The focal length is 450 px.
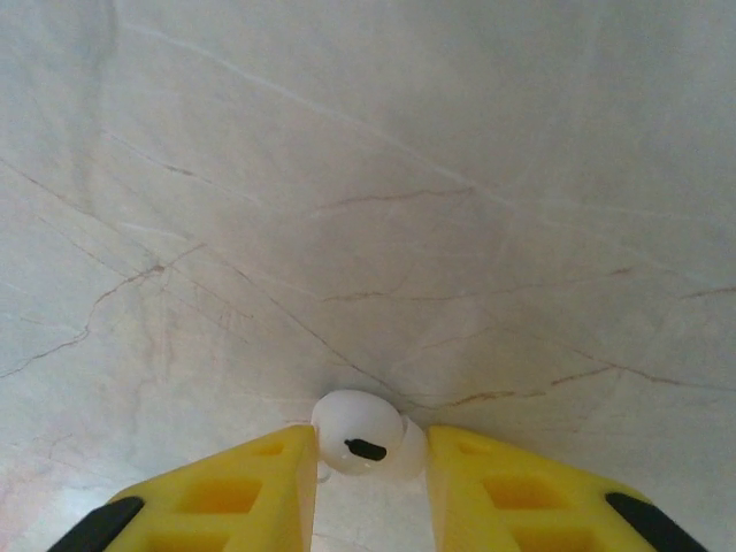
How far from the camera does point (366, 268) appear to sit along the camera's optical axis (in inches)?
2.92

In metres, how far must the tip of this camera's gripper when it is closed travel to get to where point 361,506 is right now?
0.032

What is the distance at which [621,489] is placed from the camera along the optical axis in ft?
0.208

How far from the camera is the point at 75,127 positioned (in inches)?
2.99

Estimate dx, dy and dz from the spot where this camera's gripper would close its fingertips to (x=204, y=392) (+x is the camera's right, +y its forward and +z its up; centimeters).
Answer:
(-4.0, 1.5, 0.7)

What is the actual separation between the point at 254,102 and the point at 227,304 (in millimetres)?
40

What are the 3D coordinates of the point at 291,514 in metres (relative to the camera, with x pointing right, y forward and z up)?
(-0.011, 0.067, -0.035)

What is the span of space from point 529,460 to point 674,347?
0.091 ft

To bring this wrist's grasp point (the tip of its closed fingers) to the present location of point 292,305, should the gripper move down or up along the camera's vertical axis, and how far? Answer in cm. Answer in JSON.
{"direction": "up", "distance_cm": 3.0}

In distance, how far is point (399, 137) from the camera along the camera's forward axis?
6.1 centimetres

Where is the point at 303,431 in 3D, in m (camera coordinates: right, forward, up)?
(-0.011, 0.085, -0.029)

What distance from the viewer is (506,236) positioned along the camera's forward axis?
6.4 cm

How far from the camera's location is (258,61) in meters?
0.061

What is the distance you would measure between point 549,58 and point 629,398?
0.177ft

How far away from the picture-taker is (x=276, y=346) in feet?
0.299

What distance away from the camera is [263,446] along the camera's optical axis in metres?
0.080

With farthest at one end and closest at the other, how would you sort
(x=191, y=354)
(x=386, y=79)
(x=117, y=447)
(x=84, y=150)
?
(x=117, y=447) > (x=191, y=354) > (x=84, y=150) > (x=386, y=79)

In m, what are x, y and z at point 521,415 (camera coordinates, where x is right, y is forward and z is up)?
(0.029, 0.081, -0.025)

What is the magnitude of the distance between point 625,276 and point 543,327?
14mm

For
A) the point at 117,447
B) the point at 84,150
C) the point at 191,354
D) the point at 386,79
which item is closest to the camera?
the point at 386,79

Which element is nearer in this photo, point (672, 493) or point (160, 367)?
point (672, 493)

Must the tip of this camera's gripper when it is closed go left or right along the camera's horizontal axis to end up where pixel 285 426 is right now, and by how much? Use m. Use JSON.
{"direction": "left", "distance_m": 0.019}

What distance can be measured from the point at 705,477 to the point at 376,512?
0.071 m

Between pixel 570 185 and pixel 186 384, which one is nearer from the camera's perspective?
pixel 570 185

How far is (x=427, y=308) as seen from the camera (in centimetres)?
7.5
